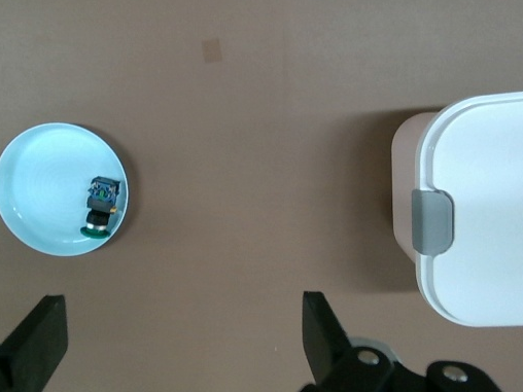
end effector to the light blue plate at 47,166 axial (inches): 15
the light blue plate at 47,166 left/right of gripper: left
